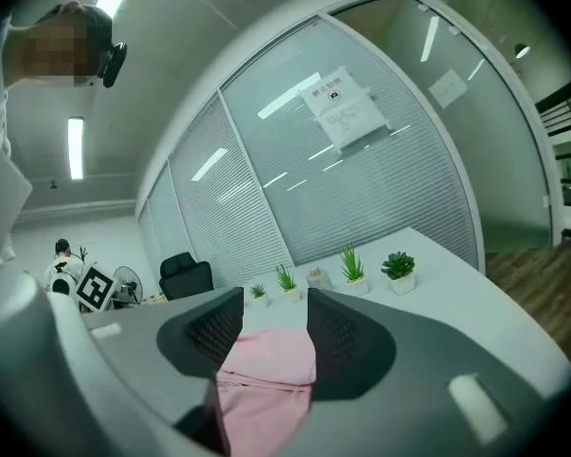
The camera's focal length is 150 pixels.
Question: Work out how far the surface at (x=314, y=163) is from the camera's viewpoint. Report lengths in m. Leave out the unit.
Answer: 0.802

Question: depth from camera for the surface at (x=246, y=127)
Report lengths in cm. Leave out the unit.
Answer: 93.2

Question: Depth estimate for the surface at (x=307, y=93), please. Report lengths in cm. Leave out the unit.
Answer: 70.5

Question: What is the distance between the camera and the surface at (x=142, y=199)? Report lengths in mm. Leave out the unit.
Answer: 2054

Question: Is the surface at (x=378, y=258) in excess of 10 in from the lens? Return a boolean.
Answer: true

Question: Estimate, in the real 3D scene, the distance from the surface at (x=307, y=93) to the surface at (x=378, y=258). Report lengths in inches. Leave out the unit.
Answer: 38.4

